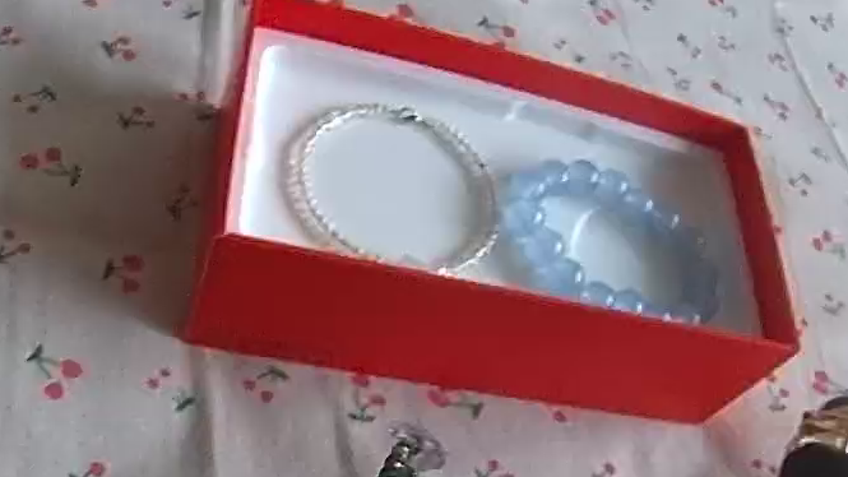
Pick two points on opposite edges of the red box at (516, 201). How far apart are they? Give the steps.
Real size ~ 10.9 cm
Edge pixels: (482, 392), (541, 62)
Size in pixels = sqrt((541 - 482)**2 + (392 - 62)**2) = 335 px
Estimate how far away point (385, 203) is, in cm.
27.4
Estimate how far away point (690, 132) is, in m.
0.32
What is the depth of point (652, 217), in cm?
30.0
